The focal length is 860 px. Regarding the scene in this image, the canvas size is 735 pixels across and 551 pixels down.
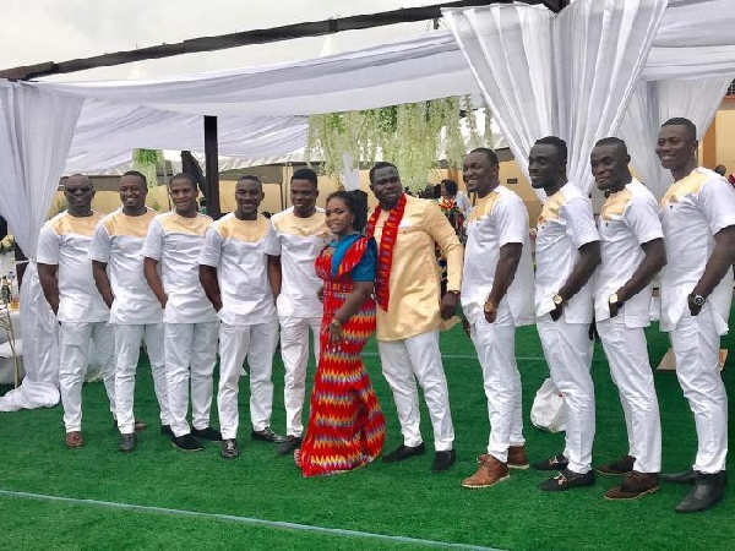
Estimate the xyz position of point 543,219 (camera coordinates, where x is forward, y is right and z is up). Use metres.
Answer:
(4.42, 0.90, 0.29)

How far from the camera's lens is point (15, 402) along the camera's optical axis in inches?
273

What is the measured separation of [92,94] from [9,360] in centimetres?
267

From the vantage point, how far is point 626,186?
4223mm

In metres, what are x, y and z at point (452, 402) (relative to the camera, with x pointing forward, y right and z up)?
(6.67, 0.66, -0.98)

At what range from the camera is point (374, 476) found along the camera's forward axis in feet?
16.1

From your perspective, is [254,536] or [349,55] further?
[349,55]

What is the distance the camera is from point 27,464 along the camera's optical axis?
5.43m

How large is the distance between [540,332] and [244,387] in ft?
12.5

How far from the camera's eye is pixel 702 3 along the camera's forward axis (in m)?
4.57

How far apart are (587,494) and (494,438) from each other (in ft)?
1.89

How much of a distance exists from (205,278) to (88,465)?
4.51 feet

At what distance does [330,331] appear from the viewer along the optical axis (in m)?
4.96

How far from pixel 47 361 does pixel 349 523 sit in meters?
3.92

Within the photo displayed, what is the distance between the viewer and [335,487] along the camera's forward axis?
475cm

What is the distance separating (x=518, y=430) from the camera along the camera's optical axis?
496cm

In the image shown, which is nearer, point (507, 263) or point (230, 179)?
point (507, 263)

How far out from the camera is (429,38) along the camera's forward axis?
17.1ft

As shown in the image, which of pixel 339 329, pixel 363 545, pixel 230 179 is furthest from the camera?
pixel 230 179

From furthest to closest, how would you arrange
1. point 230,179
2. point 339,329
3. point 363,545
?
point 230,179
point 339,329
point 363,545

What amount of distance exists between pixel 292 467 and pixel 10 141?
11.9ft

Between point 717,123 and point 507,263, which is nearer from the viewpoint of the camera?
point 507,263

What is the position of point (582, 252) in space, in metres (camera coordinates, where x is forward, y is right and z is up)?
(4.21, 1.05, 0.11)
